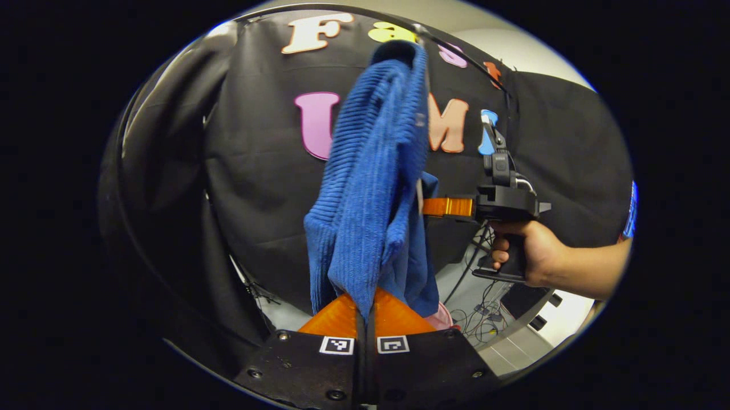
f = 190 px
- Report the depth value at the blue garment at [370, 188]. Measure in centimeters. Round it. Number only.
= 11
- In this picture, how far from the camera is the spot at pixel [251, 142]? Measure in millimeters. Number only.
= 454
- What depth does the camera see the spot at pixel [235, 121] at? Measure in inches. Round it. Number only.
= 16
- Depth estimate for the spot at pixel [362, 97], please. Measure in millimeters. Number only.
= 110
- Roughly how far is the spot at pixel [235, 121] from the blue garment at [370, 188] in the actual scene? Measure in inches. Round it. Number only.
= 23
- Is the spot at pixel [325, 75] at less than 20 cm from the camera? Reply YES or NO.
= NO
